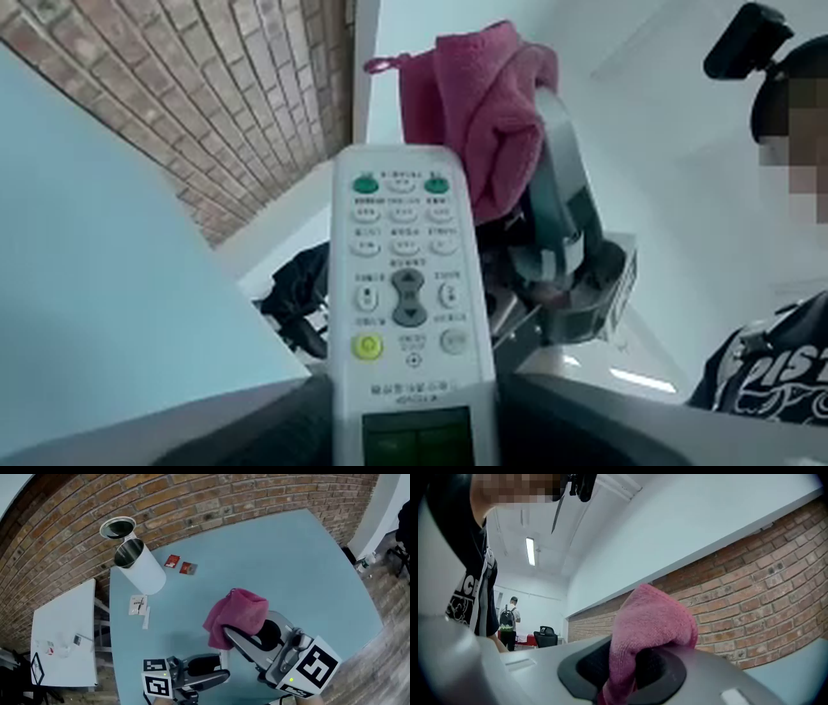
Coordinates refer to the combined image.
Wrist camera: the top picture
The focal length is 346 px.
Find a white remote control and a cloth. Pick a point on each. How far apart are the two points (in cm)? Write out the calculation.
White remote control: at (407, 344), depth ~ 10.2 cm
Cloth: at (464, 100), depth ~ 12.0 cm
Gap in the image plane ~ 8.3 cm
Depth gap = 12.0 - 10.2 = 1.8 cm
Total distance = sqrt(gap in the image plane**2 + depth gap**2) = sqrt(8.3**2 + 1.8**2) = 8.5 cm
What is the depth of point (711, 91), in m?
1.737
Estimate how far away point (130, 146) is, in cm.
65.6
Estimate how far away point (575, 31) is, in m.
2.228
